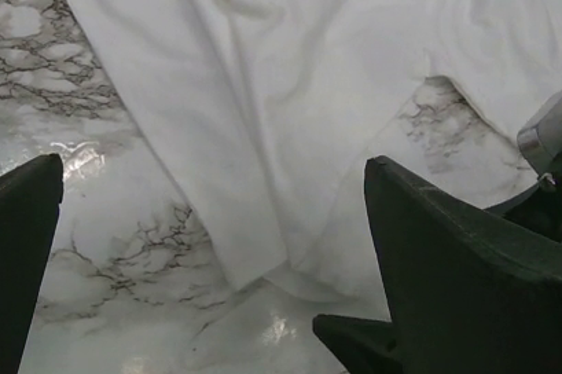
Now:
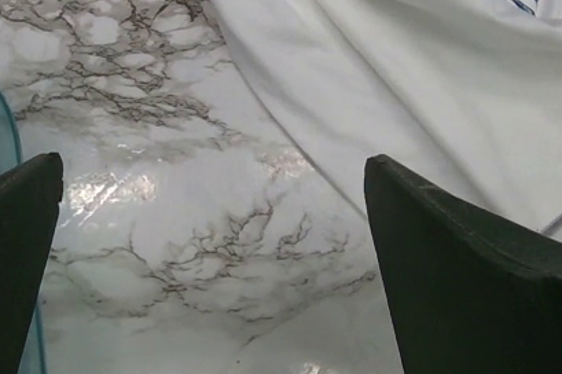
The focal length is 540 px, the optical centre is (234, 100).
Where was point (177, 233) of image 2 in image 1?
[122, 227]
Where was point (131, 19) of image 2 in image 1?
[53, 7]
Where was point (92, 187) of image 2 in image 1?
hidden
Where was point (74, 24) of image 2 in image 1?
out of view
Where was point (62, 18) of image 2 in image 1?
out of view
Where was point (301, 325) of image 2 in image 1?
[254, 306]
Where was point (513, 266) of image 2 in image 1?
on the gripper
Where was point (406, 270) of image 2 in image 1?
on the gripper
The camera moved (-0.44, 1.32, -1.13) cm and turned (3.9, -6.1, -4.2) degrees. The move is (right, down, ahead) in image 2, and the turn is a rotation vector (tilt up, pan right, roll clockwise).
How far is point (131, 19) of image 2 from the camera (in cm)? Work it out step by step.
Same point in image 1: (53, 7)
Lens distortion: small
With the camera's turn undone = (53, 7) rotated by (-3.9, 6.1, 4.2) degrees = (122, 36)
Parallax in y = 36 - 19 = 17 px
Pixels from centre = 36 - 100 = -64 px
Depth = (focal length * move down - pixels from centre * move ahead) / parallax = (540 * 1.32 - (-64) * (-1.13)) / 17 = (712.8 - 72.32) / 17 = 640.48 / 17 = 37.7 cm
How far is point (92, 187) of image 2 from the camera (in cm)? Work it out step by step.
Same point in image 1: hidden, so can't triangulate
Depth ~ 34.6 cm
